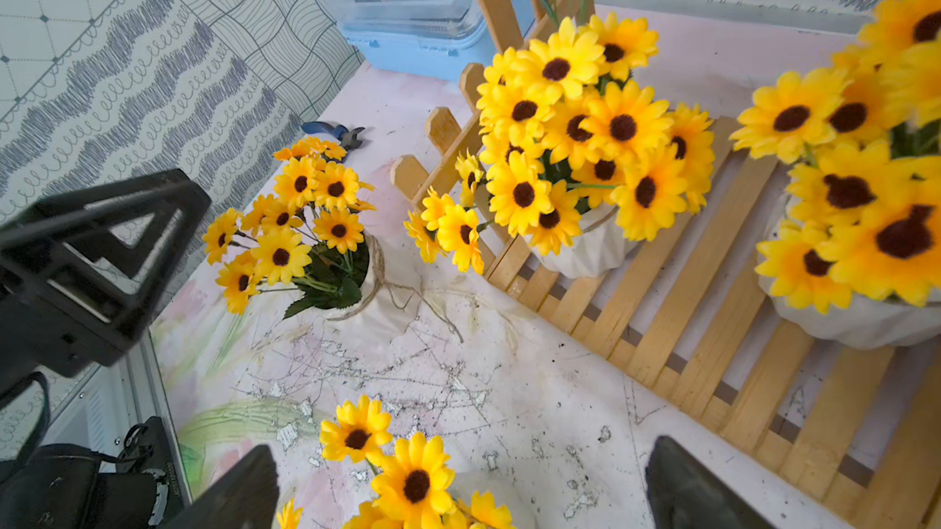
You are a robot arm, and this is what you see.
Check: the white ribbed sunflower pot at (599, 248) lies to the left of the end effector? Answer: no
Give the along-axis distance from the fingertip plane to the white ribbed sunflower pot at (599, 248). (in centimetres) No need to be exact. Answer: 18 cm
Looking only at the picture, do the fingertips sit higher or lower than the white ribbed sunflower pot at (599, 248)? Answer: lower
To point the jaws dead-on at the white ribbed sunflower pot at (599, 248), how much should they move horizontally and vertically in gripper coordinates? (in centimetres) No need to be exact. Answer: right 10 cm; down 3 cm
